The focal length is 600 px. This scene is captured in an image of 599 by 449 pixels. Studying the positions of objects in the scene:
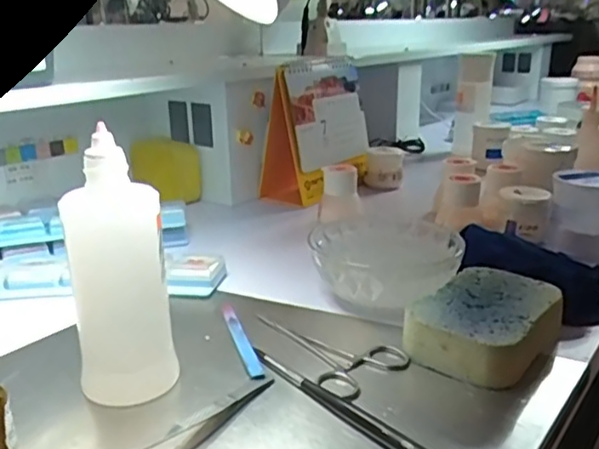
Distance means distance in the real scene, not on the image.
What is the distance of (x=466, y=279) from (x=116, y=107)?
544 mm

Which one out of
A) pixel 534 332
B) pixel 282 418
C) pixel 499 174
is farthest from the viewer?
pixel 499 174

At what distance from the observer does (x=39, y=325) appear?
47.9cm

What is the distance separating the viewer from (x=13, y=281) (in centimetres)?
51.8

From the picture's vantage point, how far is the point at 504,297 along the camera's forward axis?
0.43 metres

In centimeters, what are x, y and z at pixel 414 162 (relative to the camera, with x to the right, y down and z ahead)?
(19.7, -10.5, 103.0)

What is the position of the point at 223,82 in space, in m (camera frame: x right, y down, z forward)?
(-0.088, -0.165, 0.698)

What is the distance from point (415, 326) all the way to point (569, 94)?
116.8 cm

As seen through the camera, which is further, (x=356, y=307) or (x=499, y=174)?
(x=499, y=174)

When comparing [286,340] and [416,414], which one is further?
[286,340]

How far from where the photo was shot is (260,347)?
0.42 meters

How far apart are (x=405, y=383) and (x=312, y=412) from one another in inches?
2.79

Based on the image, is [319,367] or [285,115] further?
[285,115]

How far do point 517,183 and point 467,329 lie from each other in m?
0.31

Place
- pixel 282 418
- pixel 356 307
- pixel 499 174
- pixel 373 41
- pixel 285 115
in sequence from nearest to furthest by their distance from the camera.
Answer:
pixel 282 418
pixel 356 307
pixel 499 174
pixel 285 115
pixel 373 41

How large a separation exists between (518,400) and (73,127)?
58.8 cm

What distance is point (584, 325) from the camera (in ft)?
1.48

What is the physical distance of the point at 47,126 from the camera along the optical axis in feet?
2.30

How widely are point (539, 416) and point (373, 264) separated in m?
0.20

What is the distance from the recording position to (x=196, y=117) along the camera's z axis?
2.469 feet

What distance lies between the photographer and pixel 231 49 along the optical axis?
1.00m

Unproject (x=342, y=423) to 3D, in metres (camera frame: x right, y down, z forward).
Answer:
(0.024, 0.113, 0.342)

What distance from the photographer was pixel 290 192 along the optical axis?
0.75 m
